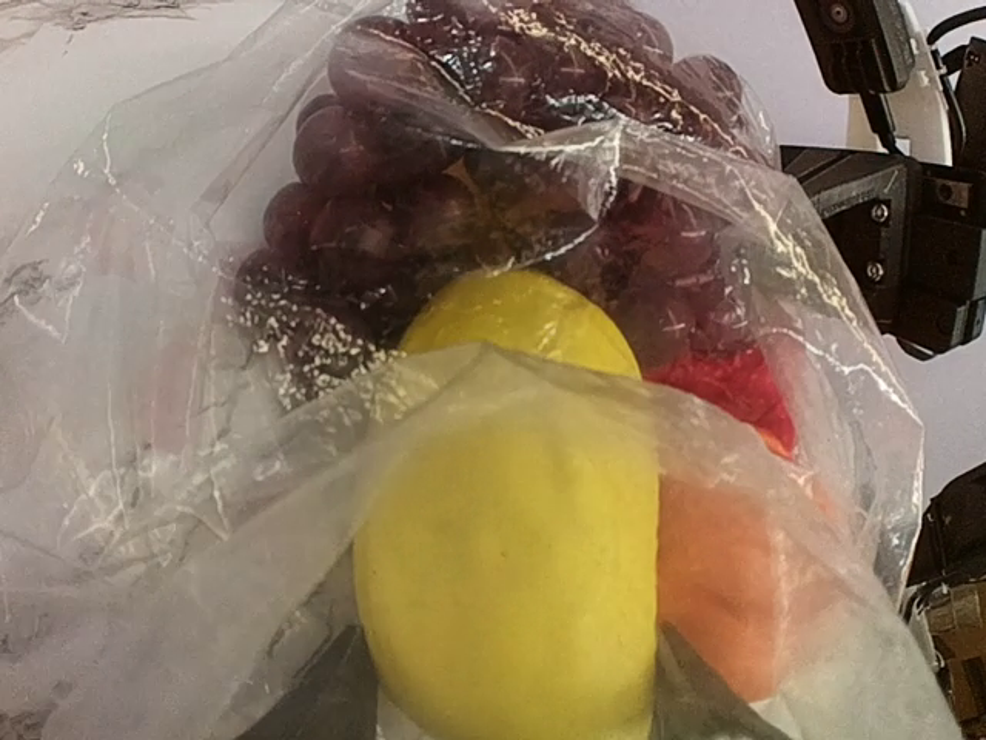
The up/down offset of the bag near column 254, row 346 from the tool axis, in the gripper's own frame, is 5 centimetres up.
To reach the bag, the hand has to go left.
In the gripper's forward direction, the gap from the tips to the bag measures 4 centimetres.
